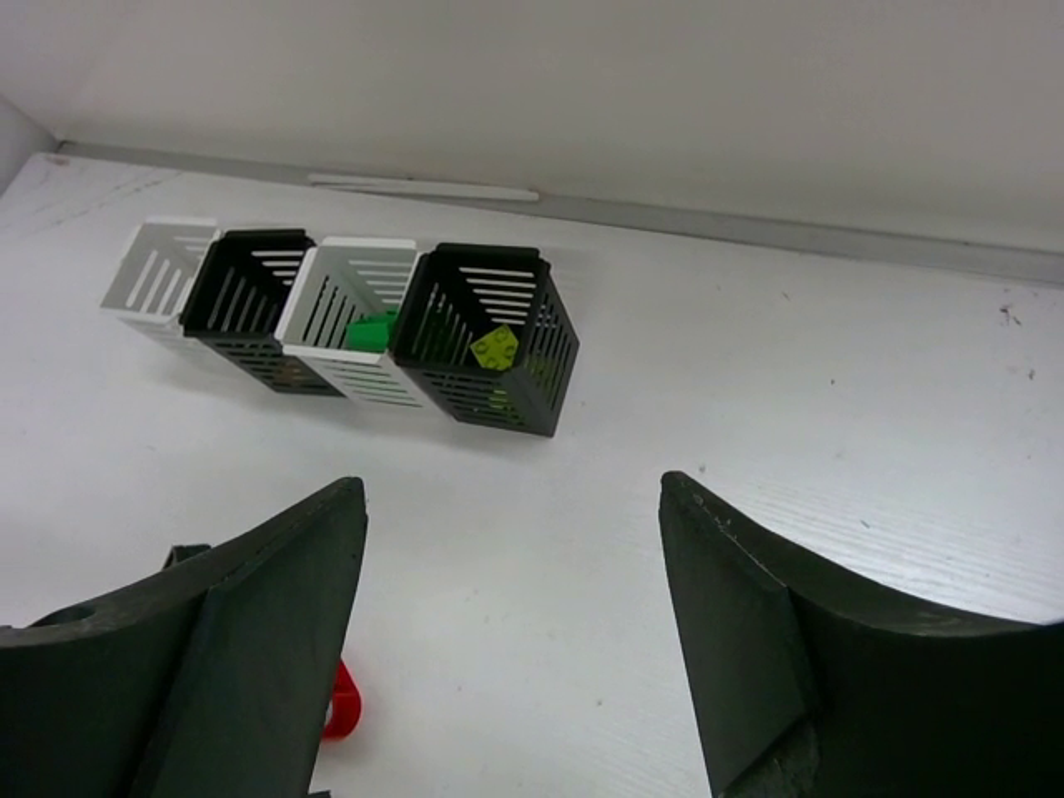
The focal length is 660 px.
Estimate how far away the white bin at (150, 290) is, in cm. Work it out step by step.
Physical size ≈ 9.4 cm
Edges: (159, 342), (161, 218)
Apparent size = sqrt((161 - 159)^2 + (342 - 218)^2) = 124 px
Distance = focal length * physical size / apparent size = 660 * 9.4 / 124 = 50.0 cm
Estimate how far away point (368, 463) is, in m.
0.483
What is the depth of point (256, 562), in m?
0.094
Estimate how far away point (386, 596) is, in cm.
44.0
